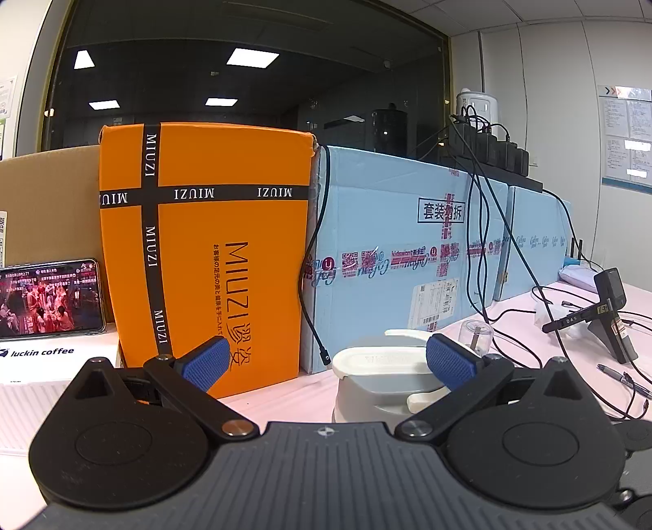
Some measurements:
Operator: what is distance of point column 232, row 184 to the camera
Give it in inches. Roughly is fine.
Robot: 10 in
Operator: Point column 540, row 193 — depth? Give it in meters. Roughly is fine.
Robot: 0.68 m
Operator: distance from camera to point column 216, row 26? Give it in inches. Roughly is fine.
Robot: 89 in
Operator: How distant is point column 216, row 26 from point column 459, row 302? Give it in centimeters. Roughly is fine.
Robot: 336 cm
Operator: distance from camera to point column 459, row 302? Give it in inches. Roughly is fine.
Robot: 21 in
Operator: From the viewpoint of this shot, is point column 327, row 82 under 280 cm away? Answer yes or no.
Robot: no
